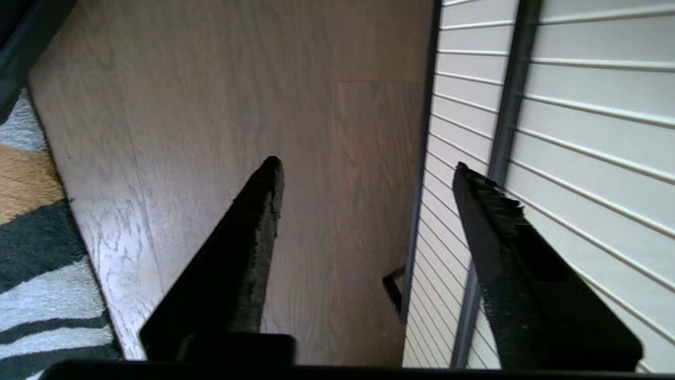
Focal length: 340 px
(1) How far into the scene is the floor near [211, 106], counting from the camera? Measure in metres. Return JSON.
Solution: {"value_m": 0.423}
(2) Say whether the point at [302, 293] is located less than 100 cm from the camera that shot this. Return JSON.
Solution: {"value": true}
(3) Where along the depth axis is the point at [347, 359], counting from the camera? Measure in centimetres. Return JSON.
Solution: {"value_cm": 64.7}
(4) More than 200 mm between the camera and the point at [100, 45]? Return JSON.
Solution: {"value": true}
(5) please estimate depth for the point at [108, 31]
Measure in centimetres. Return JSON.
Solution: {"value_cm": 36.9}
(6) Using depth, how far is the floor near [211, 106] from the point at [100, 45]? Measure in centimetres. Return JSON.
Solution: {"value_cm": 12.9}
